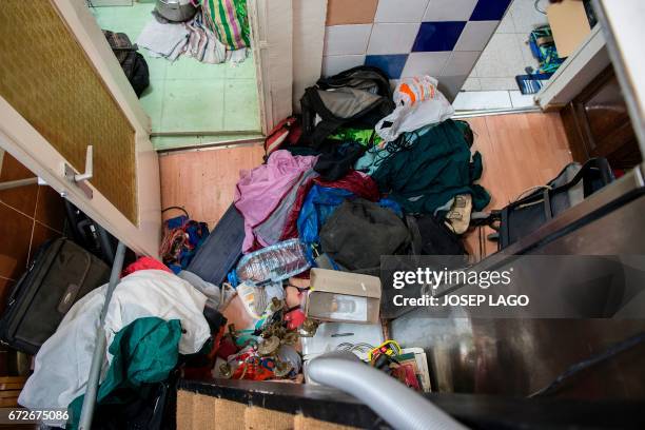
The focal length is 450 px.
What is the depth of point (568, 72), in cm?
222.0
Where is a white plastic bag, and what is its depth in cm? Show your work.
Location: (414, 108)
Opposite edges: (378, 134), (438, 91)
Size in the image = sqrt((438 - 378)**2 + (134 - 91)**2) = 74 px
True size ~ 34.5 cm
Distance from the camera = focal length * true size / size in the image = 450 * 34.5 / 74 = 209.8 cm
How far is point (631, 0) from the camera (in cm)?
78.6
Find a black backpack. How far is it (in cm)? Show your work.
Location: (345, 103)
Opposite edges: (303, 124), (389, 81)
Size in the image = sqrt((389 - 303)**2 + (124 - 81)**2) = 96 px
True size ~ 44.3 cm
Distance from the camera = focal length * true size / size in the image = 450 * 44.3 / 96 = 207.7 cm
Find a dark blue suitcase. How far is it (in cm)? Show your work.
Location: (220, 249)
Opposite edges: (203, 279), (239, 213)
Size in the image = sqrt((239 - 203)**2 + (279 - 213)**2) = 75 px
True size ~ 35.0 cm
Distance from the camera = focal length * true size / size in the image = 450 * 35.0 / 75 = 210.0 cm
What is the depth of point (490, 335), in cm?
134.2
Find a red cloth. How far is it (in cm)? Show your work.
Location: (344, 182)
Opposite edges: (285, 222), (370, 177)
Size in the image = sqrt((370 - 285)**2 + (222 - 177)**2) = 96 px
True size ~ 45.2 cm
Distance from the camera = focal length * true size / size in the image = 450 * 45.2 / 96 = 211.9 cm
